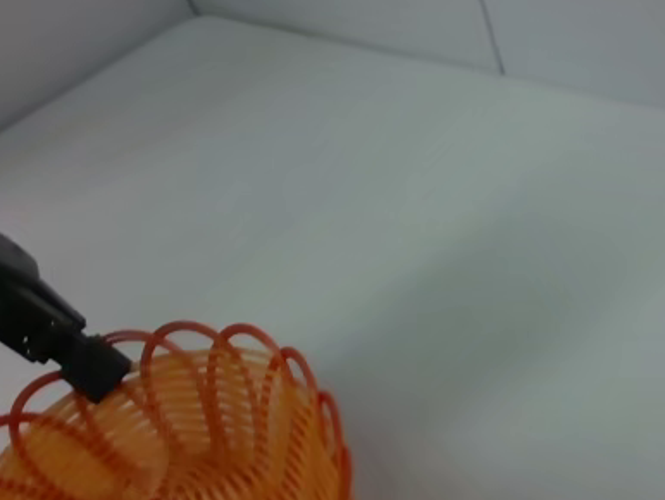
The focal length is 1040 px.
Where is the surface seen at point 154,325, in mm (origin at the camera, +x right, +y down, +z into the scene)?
(-91, 39, 547)

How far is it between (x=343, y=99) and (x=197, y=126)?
0.369 ft

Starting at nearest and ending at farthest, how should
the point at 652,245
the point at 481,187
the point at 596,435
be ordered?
the point at 596,435, the point at 652,245, the point at 481,187

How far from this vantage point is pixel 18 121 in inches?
34.72

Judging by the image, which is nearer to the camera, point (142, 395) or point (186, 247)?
point (142, 395)

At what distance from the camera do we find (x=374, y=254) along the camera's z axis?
521mm

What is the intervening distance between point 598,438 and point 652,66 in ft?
0.761

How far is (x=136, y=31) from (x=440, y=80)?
37.4 centimetres

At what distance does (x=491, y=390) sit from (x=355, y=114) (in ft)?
0.949

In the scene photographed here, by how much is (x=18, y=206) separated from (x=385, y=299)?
0.345 meters

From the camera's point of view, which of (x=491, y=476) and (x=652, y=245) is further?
(x=652, y=245)

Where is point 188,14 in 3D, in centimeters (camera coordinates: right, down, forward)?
(-12.6, -20.7, 95.3)

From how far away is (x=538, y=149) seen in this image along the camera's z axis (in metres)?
0.543

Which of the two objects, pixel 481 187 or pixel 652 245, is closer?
pixel 652 245

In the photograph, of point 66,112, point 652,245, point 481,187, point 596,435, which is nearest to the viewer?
point 596,435

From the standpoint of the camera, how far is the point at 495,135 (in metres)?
0.572

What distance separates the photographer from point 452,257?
19.41 inches

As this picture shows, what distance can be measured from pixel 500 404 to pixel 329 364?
9.1 centimetres

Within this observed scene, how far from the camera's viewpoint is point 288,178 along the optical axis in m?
0.622

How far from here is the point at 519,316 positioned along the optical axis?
440 millimetres

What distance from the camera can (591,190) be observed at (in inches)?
19.45

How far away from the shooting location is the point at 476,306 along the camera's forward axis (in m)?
0.457

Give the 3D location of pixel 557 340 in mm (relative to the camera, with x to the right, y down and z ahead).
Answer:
(92, 37, 418)
